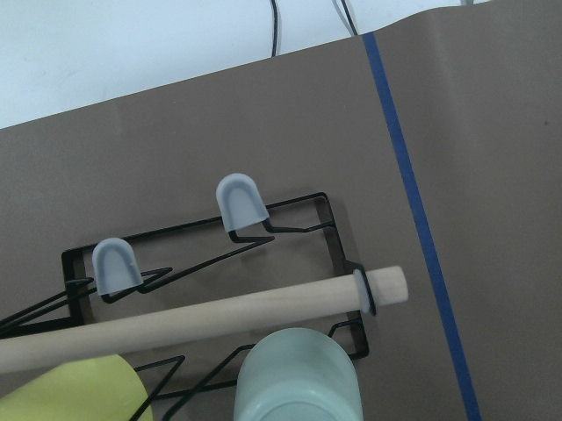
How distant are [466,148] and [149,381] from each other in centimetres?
32.3

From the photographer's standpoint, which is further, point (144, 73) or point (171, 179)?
point (144, 73)

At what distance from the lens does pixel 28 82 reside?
1.590ft

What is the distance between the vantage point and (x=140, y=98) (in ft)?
1.203

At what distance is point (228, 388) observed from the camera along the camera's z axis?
1.085 feet

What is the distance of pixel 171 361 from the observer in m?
0.333

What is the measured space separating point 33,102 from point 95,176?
0.647 ft

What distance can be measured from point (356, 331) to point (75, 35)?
0.466 m

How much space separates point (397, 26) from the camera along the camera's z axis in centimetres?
35.1

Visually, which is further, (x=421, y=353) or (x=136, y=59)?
(x=136, y=59)

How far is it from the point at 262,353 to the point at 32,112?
0.431 meters

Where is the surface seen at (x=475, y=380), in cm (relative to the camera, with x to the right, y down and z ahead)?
(15.1, 13.0, 31.5)

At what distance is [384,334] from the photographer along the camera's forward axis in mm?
325

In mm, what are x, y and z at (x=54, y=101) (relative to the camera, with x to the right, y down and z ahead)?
(-264, -130, 474)

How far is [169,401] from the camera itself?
1.095 feet

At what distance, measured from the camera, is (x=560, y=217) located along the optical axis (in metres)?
0.322

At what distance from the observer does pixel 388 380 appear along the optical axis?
0.321 meters

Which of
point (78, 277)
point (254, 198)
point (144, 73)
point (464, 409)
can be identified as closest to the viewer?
point (254, 198)

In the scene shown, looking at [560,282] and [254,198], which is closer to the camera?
[254,198]

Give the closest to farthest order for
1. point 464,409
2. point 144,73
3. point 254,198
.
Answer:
point 254,198 < point 464,409 < point 144,73

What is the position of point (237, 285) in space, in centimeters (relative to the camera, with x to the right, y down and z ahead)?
(-3.6, 6.1, 33.8)

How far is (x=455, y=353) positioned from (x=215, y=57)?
0.382 metres

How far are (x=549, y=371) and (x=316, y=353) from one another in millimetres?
223
